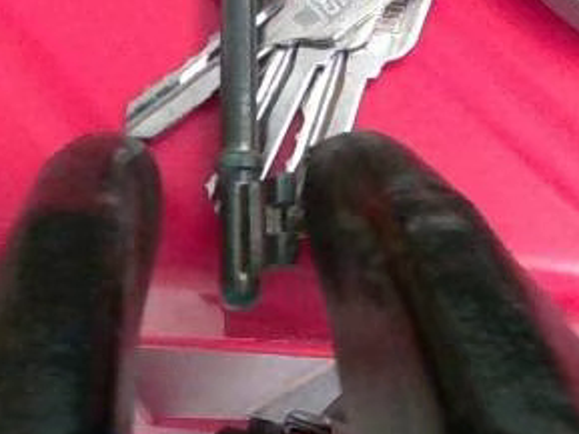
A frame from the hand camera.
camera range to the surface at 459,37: 11.1 cm
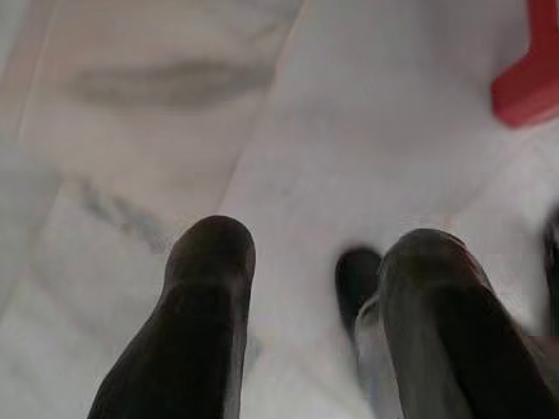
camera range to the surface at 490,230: 62.1 cm
